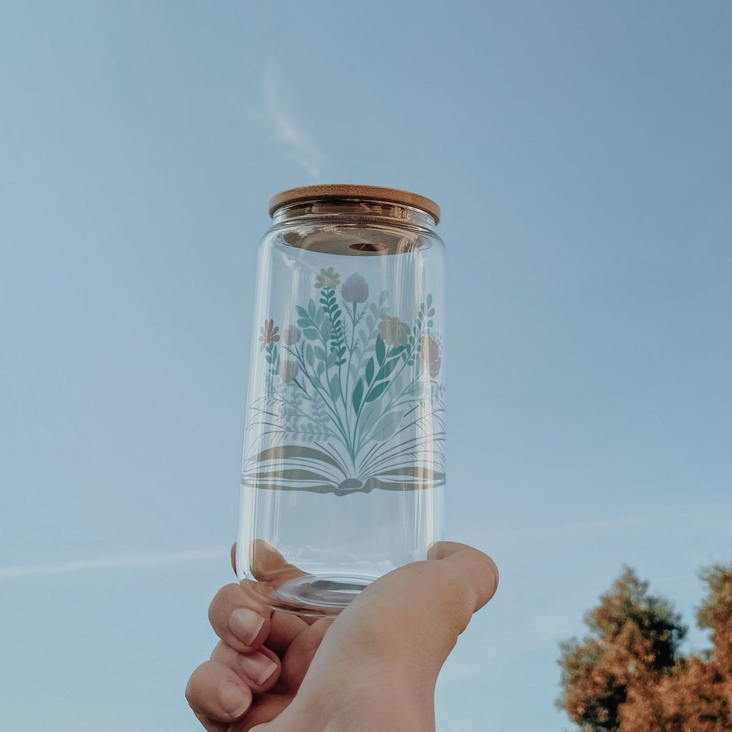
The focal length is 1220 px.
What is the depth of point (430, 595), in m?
0.410
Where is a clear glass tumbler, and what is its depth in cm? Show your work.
Location: (341, 396)
Edges: (324, 612), (362, 188)
Apparent size = √((362 − 324)² + (612 − 188)²) = 426 px
Real size ≈ 15.7 cm
Distance from the camera = focal length × real size / apparent size = 1220 × 15.7 / 426 = 45.0 cm
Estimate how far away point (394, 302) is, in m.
0.451
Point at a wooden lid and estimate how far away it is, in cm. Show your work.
Location: (354, 194)
Edges: (272, 197), (439, 207)
Apparent size = √((439 − 272)² + (207 − 197)²) = 167 px
Real size ≈ 6.2 cm
Distance from the camera = focal length × real size / apparent size = 1220 × 6.2 / 167 = 45.3 cm
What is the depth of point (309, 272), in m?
0.457
